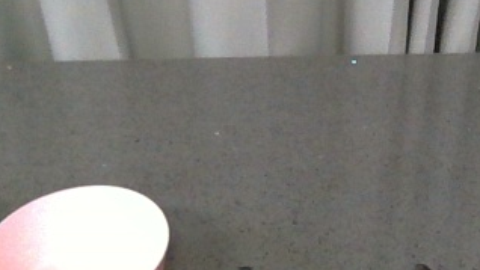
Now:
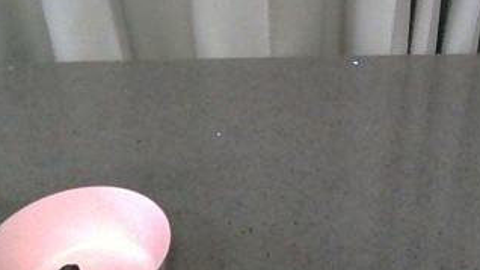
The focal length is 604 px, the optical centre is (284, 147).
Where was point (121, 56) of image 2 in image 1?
[119, 55]
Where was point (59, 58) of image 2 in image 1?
[57, 57]
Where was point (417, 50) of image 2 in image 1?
[415, 49]
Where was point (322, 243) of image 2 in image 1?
[320, 242]
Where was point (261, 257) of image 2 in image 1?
[260, 256]
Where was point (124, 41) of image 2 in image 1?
[122, 40]
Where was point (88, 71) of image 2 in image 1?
[86, 71]
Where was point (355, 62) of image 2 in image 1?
[353, 61]
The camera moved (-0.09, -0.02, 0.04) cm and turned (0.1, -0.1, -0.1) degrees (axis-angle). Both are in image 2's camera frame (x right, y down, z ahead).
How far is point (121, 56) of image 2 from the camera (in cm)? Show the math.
Same point in image 1: (119, 55)
Lens distortion: small
With the camera's turn undone = (119, 55) rotated by (-0.1, 0.1, 0.1) degrees = (120, 56)
Disparity in x = 120 - 121 = -1 px, too small to triangulate
Depth ~ 72.5 cm
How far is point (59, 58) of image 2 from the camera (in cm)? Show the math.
Same point in image 1: (57, 57)
Lens distortion: small
With the camera's turn undone = (57, 57) rotated by (-0.1, 0.1, 0.1) degrees = (58, 58)
Disparity in x = 58 - 59 = -1 px, too small to triangulate
Depth ~ 72.2 cm
